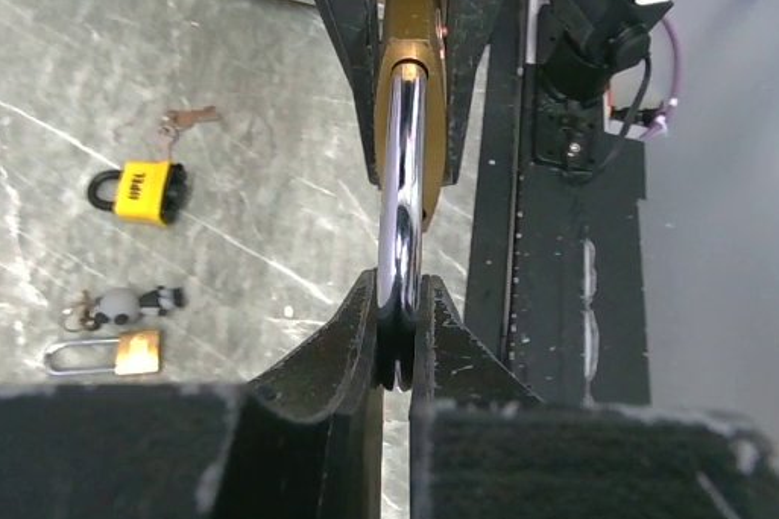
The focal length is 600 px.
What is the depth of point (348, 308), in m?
0.116
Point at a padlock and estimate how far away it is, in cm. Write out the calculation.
Location: (138, 349)
Opposite edges: (42, 359), (159, 351)
Span in the image = √((159 - 42)² + (359 - 351)²) = 117 px
Actual span ≈ 7.9 cm
Distance from the camera = focal length · actual span / span in the image = 600 · 7.9 / 117 = 40.5 cm
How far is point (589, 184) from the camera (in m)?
0.547
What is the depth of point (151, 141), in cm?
48.7
